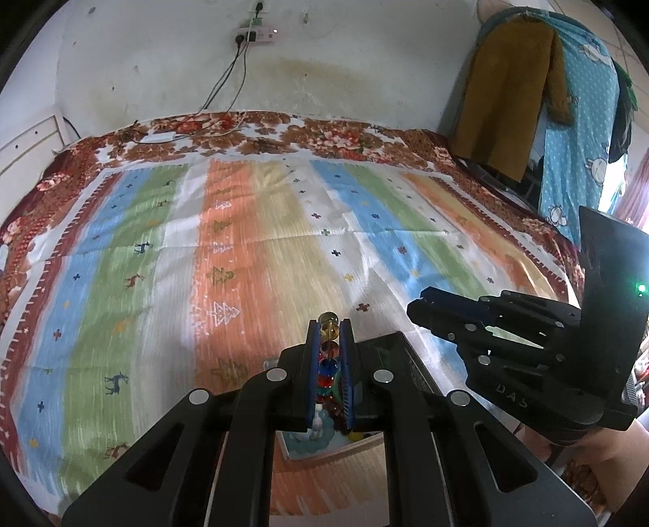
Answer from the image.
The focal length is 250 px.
Calculate the distance from the striped cloth at (283,243) to the box at (325,456).

34 centimeters

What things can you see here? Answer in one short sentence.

A bed with cloths on it, a tray of colourful beads, a black gripper, hanging clothes, a wall socket with cables, and part of a hand.

Give me the depth of the box at (325,456).

14 centimeters

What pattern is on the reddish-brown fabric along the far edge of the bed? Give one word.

Floral

Can you tell me whether the striped cloth at (283,243) or the floral blanket at (332,137) is closer to the camera?

the striped cloth

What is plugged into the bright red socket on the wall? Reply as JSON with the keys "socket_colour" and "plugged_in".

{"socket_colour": "white, not bright red", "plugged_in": "dark cables"}

